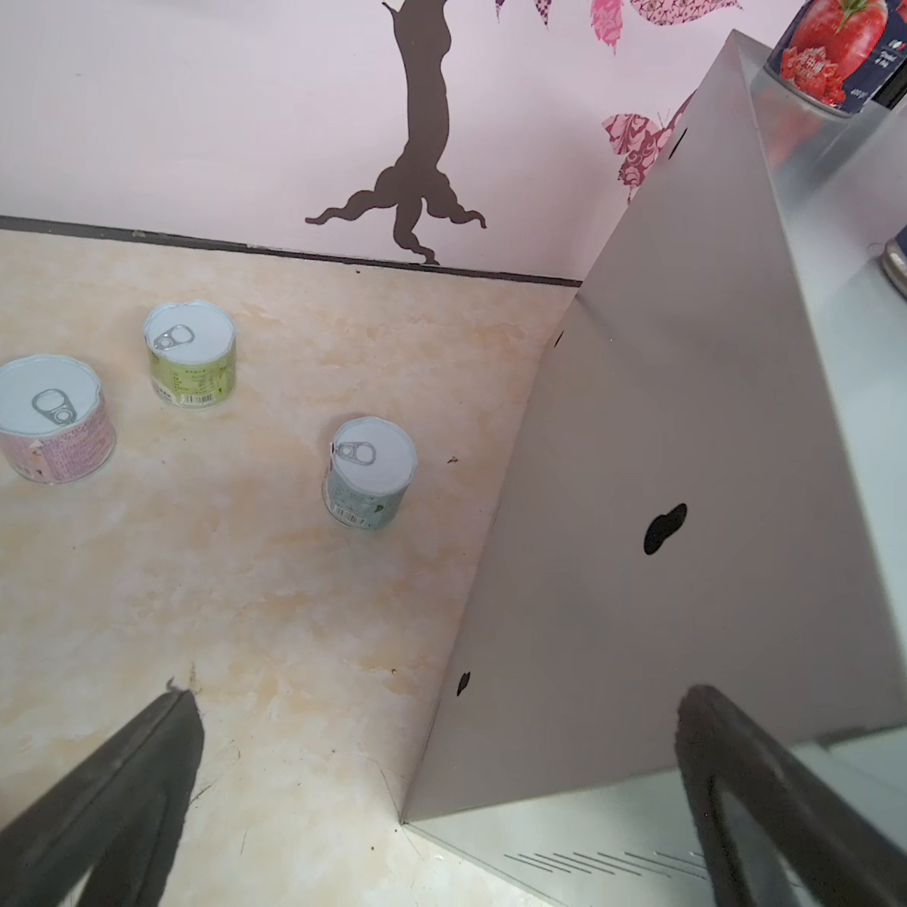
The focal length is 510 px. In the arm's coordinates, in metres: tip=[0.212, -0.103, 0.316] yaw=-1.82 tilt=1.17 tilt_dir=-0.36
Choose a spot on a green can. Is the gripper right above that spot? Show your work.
Green can: at (186, 329)
Spot straight below the gripper: (304, 833)
Gap right in the image ≈ -0.159 m
Gap up in the image ≈ 0.333 m
Image right, in the arm's axes = (cos(yaw), sin(yaw)) = (cos(-1.82), sin(-1.82)) = (-0.247, -0.969)
Image up, in the arm's axes = (-sin(yaw), cos(yaw)) = (0.969, -0.247)
Move = gap right × image right + gap up × image up = -0.159 × (-0.247, -0.969) + 0.333 × (0.969, -0.247) = (0.362, 0.072) m
New position = tip + move = (0.212, -0.103) + (0.362, 0.072) = (0.574, -0.031) m
Distance to move = √(0.362² + 0.072²) = 0.369 m
Lined up (within 0.02 m)? 0.369 ≥ 0.02, so no
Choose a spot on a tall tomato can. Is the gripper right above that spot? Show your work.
Tall tomato can: at (846, 42)
Spot straight below the gripper: (304, 833)
Gap right in the image ≈ 0.256 m
Gap up in the image ≈ 0.361 m
Image right, in the arm's axes = (cos(yaw), sin(yaw)) = (cos(-1.82), sin(-1.82)) = (-0.247, -0.969)
Image up, in the arm's axes = (-sin(yaw), cos(yaw)) = (0.969, -0.247)
Move = gap right × image right + gap up × image up = 0.256 × (-0.247, -0.969) + 0.361 × (0.969, -0.247) = (0.287, -0.337) m
New position = tip + move = (0.212, -0.103) + (0.287, -0.337) = (0.499, -0.440) m
Distance to move = √(0.287² + (-0.337)²) = 0.443 m
Lined up (within 0.02 m)? 0.443 ≥ 0.02, so no
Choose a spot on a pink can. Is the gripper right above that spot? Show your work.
Pink can: at (44, 410)
Spot straight below the gripper: (304, 833)
Gap right in the image ≈ -0.226 m
Gap up in the image ≈ 0.227 m
Image right, in the arm's axes = (cos(yaw), sin(yaw)) = (cos(-1.82), sin(-1.82)) = (-0.247, -0.969)
Image up, in the arm's axes = (-sin(yaw), cos(yaw)) = (0.969, -0.247)
Move = gap right × image right + gap up × image up = -0.226 × (-0.247, -0.969) + 0.227 × (0.969, -0.247) = (0.276, 0.163) m
New position = tip + move = (0.212, -0.103) + (0.276, 0.163) = (0.488, 0.060) m
Distance to move = √(0.276² + 0.163²) = 0.321 m
Lined up (within 0.02 m)? 0.321 ≥ 0.02, so no
